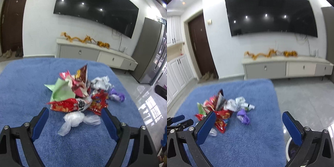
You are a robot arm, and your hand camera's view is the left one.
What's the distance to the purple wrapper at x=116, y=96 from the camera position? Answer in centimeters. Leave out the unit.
24.5
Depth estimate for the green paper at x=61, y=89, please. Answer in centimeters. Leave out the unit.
18.0
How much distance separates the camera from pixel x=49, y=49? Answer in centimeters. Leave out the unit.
114.4
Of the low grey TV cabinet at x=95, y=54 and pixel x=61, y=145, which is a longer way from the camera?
low grey TV cabinet at x=95, y=54
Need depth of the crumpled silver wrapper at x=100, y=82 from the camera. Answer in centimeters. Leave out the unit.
25.1
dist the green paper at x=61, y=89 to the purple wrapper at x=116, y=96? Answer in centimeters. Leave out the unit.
17.8
